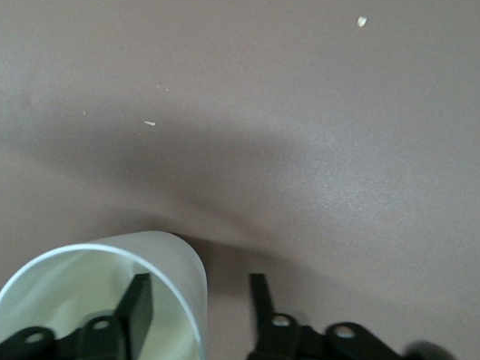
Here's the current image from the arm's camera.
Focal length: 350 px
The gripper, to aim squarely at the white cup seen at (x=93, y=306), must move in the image down.
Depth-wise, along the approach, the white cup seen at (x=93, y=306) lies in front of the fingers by 0.011 m.
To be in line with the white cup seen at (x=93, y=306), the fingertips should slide 0.054 m to the left.
